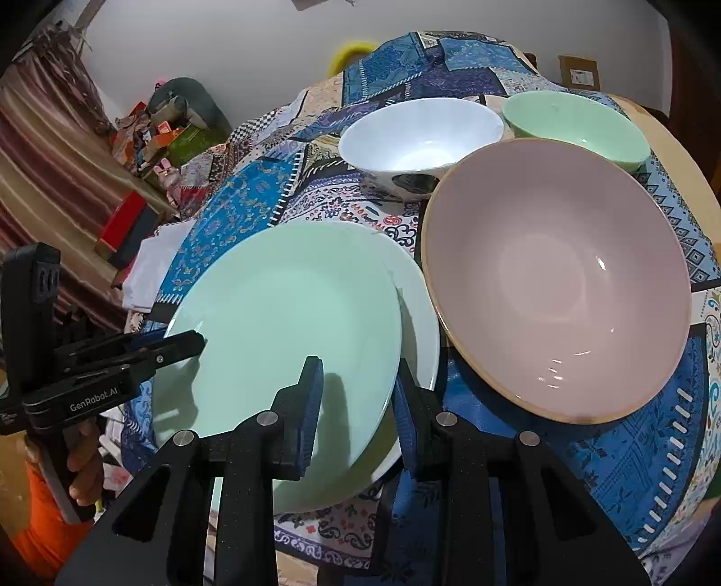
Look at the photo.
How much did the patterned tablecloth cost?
I can't tell what the tablecloth cost from a photo.
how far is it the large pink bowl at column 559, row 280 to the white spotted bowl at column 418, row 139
19.9 centimetres.
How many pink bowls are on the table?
There is one pink bowl on the table.
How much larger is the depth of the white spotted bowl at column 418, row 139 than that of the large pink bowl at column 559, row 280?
11.4 centimetres.
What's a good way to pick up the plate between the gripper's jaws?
Grip its rim gently and lift slowly.
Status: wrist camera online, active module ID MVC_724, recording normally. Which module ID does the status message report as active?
MVC_724
